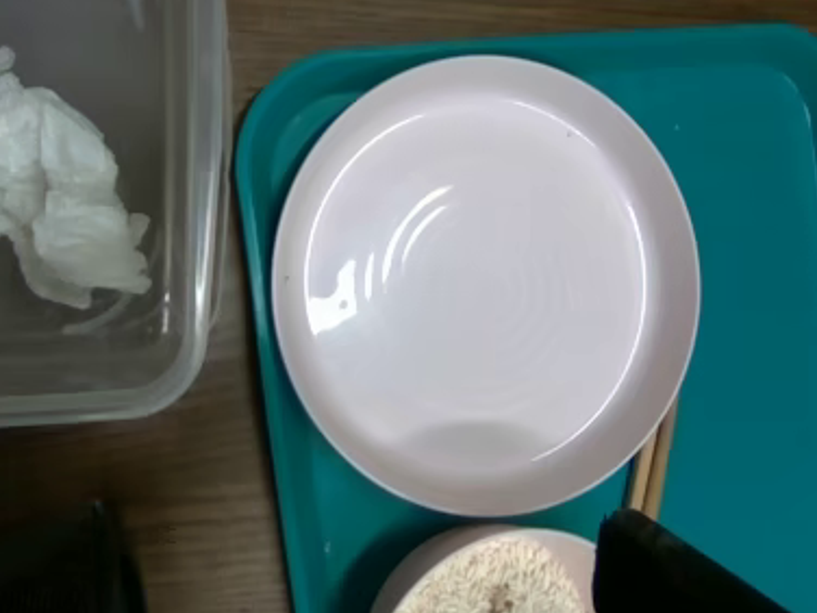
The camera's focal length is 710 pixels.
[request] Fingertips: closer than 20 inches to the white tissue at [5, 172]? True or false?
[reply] true
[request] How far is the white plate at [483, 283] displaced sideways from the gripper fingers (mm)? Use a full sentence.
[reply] The arm's lateral step to align the jaws with the white plate at [483, 283] is 53 millimetres to the right.
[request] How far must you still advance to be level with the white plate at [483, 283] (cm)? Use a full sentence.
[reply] For the fingertips to be even with the white plate at [483, 283], the arm must advance 20.1 centimetres.
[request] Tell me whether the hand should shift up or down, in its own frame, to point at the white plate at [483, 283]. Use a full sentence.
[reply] In the gripper's frame, pointing straight at the white plate at [483, 283] requires the gripper to move down.
